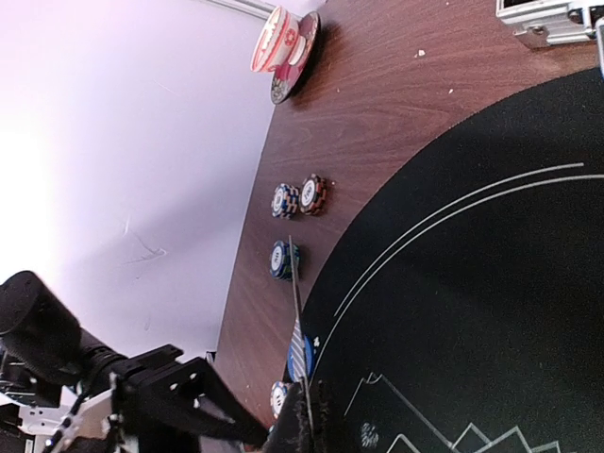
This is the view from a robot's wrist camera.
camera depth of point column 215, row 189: 58.3 centimetres
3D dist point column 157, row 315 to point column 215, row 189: 29.0 centimetres
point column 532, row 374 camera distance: 10.3 centimetres
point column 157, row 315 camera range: 59.5 centimetres
